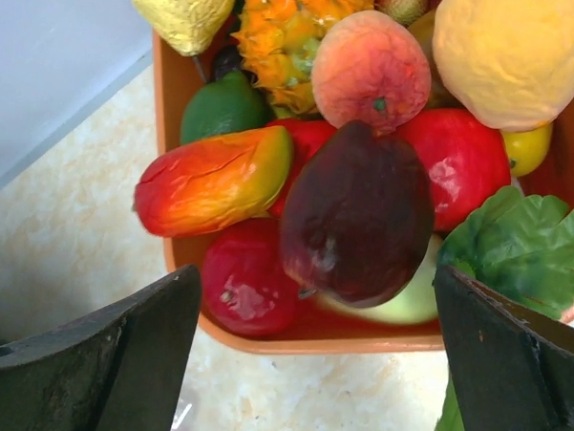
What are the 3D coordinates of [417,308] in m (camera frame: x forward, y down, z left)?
(0.223, 0.051, -0.073)

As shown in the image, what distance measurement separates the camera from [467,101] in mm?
201

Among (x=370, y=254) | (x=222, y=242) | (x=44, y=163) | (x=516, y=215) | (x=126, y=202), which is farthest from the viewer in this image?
(x=44, y=163)

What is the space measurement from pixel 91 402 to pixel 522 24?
7.66 inches

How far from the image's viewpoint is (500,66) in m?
0.171

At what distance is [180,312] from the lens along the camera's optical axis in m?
0.128

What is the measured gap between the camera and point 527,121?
0.188 meters

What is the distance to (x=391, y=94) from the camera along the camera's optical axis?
206mm

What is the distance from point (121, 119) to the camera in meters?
0.560

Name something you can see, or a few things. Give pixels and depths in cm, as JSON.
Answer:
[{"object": "purple fruit", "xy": [357, 212], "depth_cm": 17.2}]

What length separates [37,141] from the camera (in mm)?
630

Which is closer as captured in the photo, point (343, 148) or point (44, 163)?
point (343, 148)

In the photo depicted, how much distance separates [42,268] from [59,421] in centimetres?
60.7

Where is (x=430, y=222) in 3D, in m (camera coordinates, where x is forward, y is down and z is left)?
(0.187, 0.003, -0.067)

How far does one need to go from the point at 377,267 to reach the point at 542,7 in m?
0.127

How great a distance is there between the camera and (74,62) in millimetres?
542

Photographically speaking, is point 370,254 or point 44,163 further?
point 44,163

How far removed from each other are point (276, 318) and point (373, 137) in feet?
0.401
